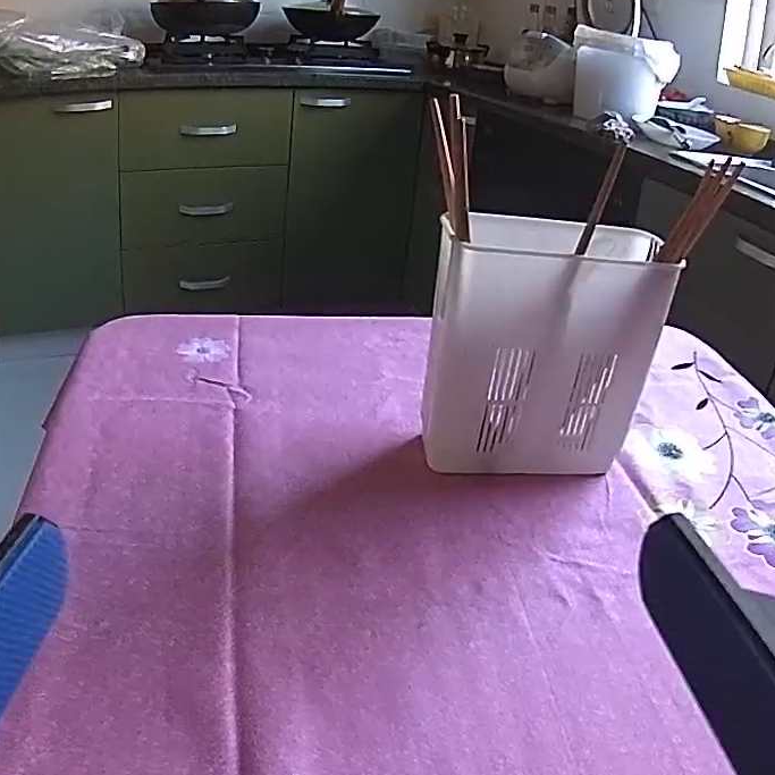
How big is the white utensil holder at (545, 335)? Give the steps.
Real size ≈ 16.4 cm
Opposite edges: (536, 472), (564, 221)
Size in pixels = √((564 - 536)² + (472 - 221)²) = 253 px
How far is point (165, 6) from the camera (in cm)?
176.4
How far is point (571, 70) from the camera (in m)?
1.561
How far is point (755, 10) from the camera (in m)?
1.518
